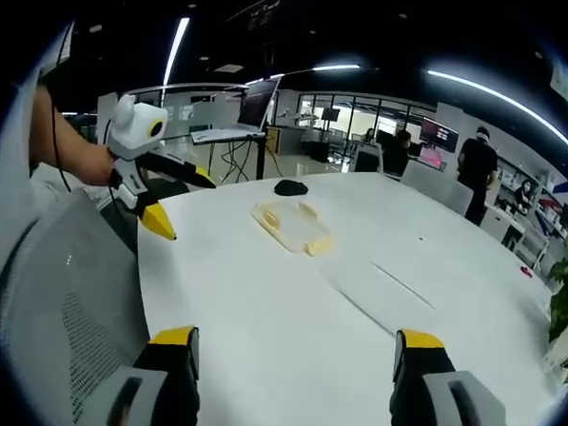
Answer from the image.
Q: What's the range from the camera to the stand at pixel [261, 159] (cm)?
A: 95.0 cm
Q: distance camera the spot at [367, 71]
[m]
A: 3.920 m
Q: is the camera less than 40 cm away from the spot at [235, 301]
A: yes
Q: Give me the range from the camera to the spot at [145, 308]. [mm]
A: 199 mm
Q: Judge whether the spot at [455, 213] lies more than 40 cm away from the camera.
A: yes
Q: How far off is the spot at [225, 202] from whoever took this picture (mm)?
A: 505 mm
